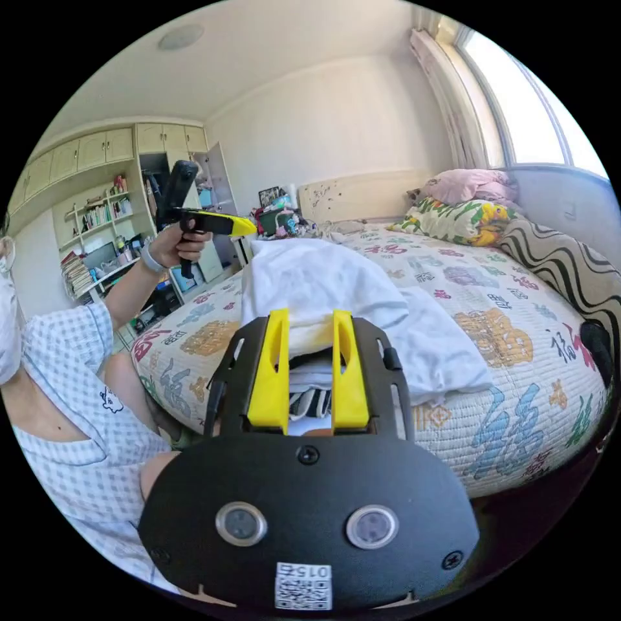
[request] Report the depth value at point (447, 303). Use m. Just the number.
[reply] 0.399
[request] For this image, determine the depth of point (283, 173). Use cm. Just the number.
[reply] 223.6
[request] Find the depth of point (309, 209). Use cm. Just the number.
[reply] 236.4
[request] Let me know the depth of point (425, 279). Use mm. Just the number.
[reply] 543
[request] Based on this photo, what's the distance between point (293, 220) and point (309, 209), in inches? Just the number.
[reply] 14.3
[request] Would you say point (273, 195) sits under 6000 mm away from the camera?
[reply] Yes.
